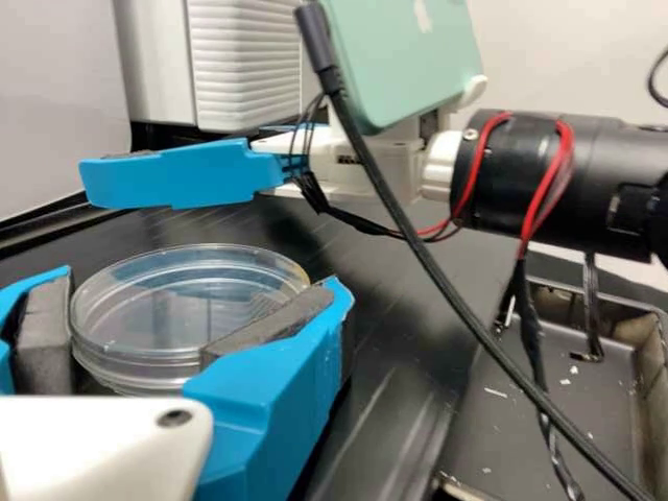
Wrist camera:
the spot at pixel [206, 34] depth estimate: 40.0 cm
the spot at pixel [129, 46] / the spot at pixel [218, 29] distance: 8.9 cm
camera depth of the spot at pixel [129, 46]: 42.2 cm
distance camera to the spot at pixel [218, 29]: 39.7 cm
